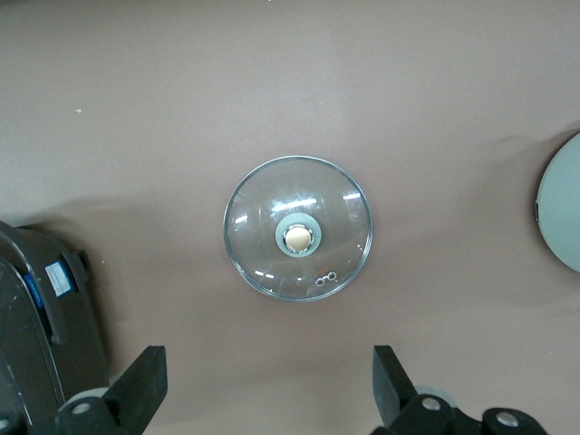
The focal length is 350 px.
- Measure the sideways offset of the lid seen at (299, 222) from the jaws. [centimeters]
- Right 2.0 cm.
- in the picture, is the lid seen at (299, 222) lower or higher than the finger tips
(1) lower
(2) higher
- 2
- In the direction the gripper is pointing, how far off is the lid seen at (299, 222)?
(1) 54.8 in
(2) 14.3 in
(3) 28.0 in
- 2
